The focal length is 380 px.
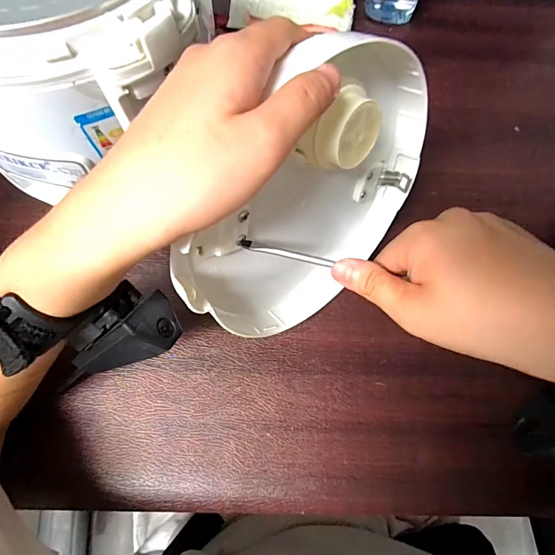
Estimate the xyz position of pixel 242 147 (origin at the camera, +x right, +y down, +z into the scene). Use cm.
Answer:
(-1.3, -4.9, 14.4)

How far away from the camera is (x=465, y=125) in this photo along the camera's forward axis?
1.405 ft

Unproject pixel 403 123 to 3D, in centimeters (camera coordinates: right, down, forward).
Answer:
(9.7, -11.9, 29.1)

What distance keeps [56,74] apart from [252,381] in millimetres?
251

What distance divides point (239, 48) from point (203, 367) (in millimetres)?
247

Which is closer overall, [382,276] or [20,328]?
[20,328]

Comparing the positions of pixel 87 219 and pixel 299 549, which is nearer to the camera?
pixel 87 219

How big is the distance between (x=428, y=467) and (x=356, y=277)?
0.636 ft

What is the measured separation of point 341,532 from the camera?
399mm

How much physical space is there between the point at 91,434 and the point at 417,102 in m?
0.356

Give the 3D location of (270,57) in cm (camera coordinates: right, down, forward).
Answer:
(-0.3, -9.6, 16.5)

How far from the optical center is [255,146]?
14.5 centimetres

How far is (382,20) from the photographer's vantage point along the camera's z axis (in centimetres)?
47.0

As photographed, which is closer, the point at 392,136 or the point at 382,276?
the point at 382,276

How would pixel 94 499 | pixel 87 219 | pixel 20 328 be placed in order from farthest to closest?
pixel 94 499, pixel 20 328, pixel 87 219

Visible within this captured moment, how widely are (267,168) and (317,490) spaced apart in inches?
10.28

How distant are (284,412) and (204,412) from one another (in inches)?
2.61

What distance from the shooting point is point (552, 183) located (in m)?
0.404

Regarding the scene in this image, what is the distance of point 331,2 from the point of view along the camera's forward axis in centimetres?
44.1

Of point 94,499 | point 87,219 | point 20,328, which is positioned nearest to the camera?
point 87,219

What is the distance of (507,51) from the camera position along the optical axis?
48.4cm

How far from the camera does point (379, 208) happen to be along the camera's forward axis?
34.5 centimetres

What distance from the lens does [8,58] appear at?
0.194m
